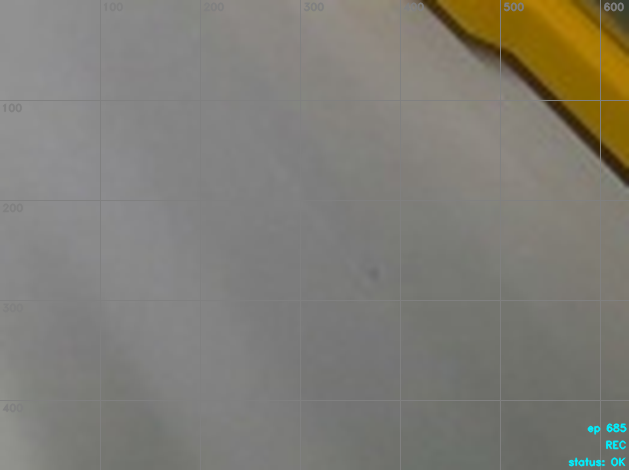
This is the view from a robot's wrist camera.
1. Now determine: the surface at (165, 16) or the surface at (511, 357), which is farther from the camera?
surface at (165, 16)
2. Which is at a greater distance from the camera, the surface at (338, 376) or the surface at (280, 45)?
surface at (280, 45)
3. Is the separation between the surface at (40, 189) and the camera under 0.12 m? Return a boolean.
false
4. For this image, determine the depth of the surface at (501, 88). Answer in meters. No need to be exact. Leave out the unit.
0.23
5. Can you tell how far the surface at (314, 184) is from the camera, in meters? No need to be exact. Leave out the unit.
0.21
